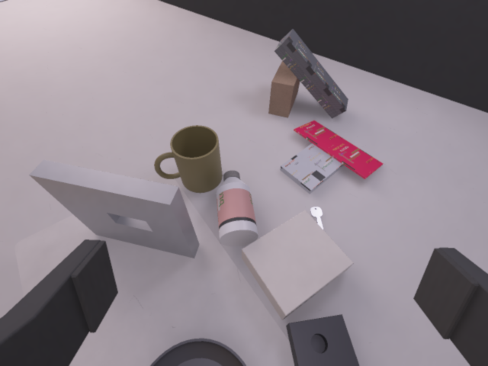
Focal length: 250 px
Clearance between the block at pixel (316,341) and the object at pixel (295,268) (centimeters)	0.8
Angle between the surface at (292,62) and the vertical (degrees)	0
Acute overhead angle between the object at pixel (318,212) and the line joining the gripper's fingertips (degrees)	86
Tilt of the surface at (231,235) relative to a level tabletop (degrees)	89
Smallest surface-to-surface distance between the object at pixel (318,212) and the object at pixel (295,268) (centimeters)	1.3
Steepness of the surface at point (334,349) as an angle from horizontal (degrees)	0
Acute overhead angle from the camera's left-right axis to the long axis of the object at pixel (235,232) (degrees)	83
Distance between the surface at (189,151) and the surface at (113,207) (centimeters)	20.1
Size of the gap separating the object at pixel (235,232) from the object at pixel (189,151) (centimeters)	1.0
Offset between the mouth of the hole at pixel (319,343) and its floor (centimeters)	1.3
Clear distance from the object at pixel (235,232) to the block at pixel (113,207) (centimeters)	3.4
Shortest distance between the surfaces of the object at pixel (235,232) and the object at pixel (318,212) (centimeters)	10.5
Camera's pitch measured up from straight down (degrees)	36
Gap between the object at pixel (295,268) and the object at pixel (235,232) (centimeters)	0.6
